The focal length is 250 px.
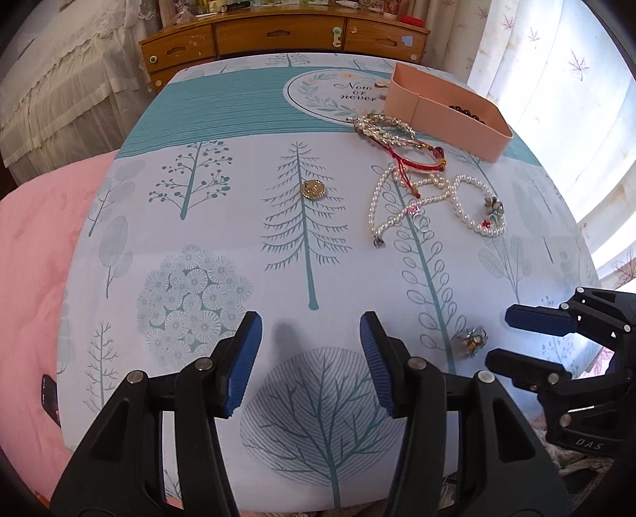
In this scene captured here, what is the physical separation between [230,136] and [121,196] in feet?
0.44

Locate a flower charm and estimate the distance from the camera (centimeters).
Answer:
[494,206], 19.0 centimeters

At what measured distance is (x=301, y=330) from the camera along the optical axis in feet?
0.47

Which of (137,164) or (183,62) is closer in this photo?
(137,164)

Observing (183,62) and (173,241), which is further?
(183,62)

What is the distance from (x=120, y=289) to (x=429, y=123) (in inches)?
13.82

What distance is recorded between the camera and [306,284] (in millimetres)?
157

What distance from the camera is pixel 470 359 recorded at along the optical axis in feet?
0.43

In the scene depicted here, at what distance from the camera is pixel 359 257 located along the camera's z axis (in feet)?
0.55

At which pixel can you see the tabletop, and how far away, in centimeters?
(198,131), 23.9 centimeters

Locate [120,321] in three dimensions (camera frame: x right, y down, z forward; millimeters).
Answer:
(-143, 53, 136)

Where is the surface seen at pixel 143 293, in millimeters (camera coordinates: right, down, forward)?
(-124, 32, 148)

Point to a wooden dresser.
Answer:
(278, 34)

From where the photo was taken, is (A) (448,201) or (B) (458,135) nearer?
(A) (448,201)

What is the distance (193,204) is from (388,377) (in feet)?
0.61

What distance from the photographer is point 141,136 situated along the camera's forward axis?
0.798 ft

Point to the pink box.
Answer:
[449, 119]

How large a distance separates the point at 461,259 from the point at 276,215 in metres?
0.15

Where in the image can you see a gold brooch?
(313, 187)

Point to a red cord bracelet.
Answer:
[413, 157]

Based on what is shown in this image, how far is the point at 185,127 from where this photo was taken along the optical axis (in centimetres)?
24.5

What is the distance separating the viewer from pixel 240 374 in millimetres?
79

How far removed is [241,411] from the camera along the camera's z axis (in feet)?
0.38
